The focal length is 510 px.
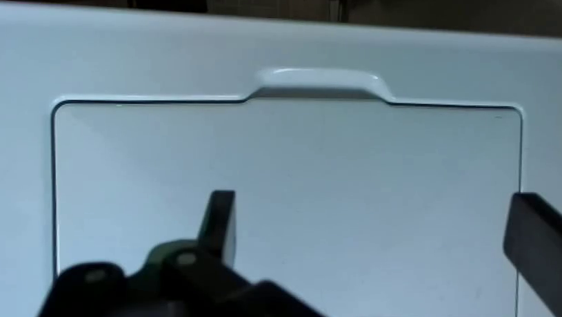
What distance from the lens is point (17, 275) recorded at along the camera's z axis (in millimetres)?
442

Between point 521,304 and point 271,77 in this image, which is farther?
point 521,304

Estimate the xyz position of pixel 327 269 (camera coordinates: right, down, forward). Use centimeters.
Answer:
(4.9, 11.6, 53.4)

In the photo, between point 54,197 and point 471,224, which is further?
point 471,224

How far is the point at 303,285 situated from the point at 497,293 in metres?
0.255

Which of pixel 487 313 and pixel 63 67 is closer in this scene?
pixel 63 67

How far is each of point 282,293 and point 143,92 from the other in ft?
1.319

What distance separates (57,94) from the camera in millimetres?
443

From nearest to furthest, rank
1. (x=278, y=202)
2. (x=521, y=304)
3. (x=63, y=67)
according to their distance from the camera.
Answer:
1. (x=63, y=67)
2. (x=278, y=202)
3. (x=521, y=304)

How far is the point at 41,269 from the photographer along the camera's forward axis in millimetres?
448

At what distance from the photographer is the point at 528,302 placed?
0.631m

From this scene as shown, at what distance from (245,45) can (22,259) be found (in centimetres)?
28.1

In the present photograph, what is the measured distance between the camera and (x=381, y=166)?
548 mm

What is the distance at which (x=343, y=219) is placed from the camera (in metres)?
0.537

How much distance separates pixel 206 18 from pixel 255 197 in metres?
0.180

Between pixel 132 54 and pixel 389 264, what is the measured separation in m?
0.346

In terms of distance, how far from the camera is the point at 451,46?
1.840ft

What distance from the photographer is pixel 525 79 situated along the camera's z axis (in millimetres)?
596

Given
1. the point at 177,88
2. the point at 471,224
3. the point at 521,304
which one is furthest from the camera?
the point at 521,304

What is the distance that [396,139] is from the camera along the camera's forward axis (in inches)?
21.70

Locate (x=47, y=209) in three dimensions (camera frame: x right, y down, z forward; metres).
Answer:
(-0.207, 0.045, 0.447)

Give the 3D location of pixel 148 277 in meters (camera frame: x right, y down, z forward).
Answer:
(-0.030, 0.027, 0.115)

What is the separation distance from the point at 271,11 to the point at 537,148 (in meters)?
0.934
